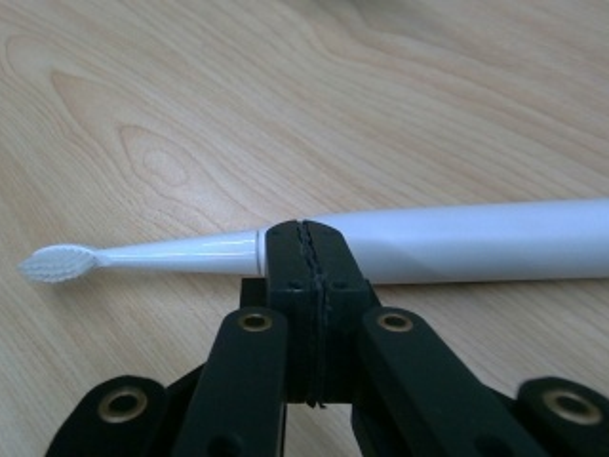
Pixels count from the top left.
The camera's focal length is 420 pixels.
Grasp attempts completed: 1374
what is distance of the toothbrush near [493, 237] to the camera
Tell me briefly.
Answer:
About 136 millimeters from the camera.
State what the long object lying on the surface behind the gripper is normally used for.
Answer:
Cleaning teeth
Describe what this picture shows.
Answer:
A white electric-style toothbrush lies on a light wood-grain surface, with a closed black gripper in front of it.
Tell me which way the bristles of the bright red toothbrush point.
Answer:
The toothbrush is white, not red, and its bristles face up toward the camera.
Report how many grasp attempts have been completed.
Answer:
1374 grasp attempts
